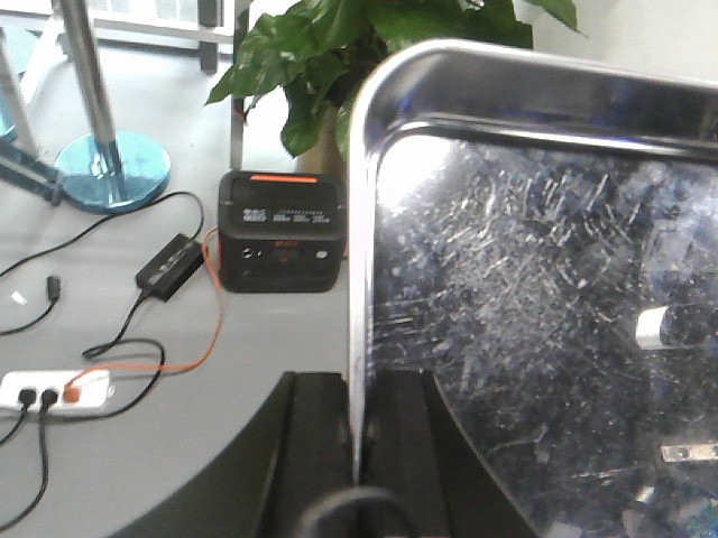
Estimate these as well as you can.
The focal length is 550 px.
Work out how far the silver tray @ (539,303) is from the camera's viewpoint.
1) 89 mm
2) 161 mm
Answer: 2
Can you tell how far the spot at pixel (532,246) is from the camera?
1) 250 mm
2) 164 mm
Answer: 2
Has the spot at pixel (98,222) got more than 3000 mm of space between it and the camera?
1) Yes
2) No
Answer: 2
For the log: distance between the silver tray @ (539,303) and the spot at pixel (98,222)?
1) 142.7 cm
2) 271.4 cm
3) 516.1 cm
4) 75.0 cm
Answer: 1
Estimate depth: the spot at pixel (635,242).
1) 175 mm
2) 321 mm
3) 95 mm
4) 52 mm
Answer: 1
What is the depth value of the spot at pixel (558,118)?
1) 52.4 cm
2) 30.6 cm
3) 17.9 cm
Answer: 3
